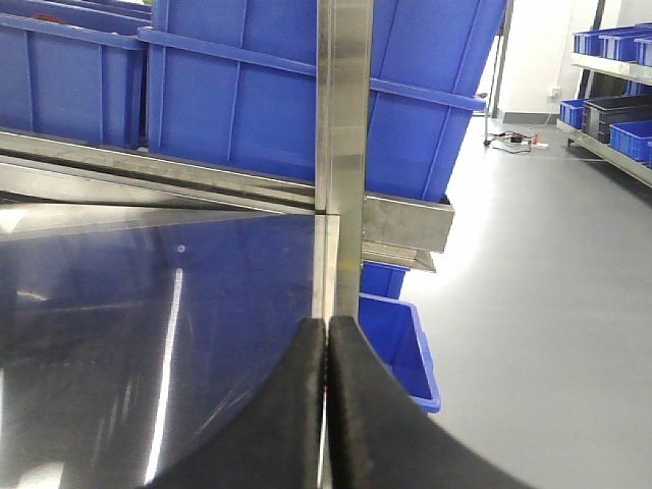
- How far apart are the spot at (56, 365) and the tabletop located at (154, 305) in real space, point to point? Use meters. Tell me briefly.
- Around 0.094 meters, point to point.
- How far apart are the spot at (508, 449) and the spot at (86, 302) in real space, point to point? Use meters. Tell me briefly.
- Around 1.252 meters, point to point.
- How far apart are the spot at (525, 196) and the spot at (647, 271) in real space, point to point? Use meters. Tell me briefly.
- Around 1.011 meters, point to point.
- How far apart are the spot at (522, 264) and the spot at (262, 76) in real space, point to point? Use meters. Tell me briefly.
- Around 1.963 meters, point to point.
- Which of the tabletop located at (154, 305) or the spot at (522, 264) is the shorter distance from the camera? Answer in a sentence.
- The tabletop located at (154, 305) is the nearer one.
